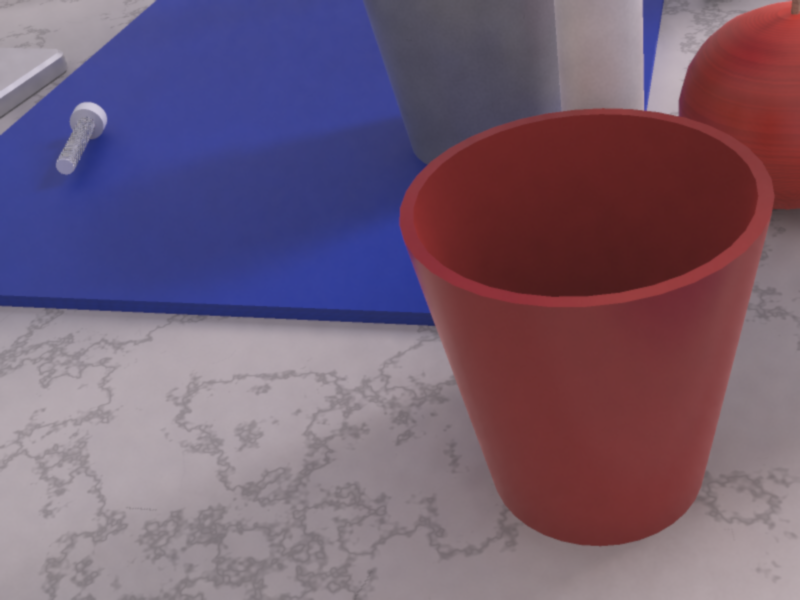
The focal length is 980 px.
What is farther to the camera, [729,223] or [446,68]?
[446,68]

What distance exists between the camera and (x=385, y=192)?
1.217 feet

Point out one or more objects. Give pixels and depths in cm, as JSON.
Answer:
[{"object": "cup", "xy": [597, 369], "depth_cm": 18.8}]

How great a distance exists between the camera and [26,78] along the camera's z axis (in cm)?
51.4

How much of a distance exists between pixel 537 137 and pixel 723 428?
9.2 centimetres

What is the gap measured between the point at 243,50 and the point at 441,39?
20.6cm

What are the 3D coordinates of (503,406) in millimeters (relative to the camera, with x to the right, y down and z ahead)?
(22, 23, 207)

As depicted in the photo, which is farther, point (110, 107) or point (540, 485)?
point (110, 107)

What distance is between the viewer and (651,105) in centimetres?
40.2

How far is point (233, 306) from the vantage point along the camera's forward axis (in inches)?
12.95

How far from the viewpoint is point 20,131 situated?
47.3cm

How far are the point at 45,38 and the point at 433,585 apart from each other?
479mm

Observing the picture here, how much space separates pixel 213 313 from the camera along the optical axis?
1.094 ft

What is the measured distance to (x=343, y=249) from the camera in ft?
1.13

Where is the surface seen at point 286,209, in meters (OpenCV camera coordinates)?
(-0.043, -0.034, 0.373)

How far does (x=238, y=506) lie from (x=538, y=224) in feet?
0.36

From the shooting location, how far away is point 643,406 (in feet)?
0.65

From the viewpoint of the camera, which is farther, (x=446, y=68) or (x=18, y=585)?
(x=446, y=68)
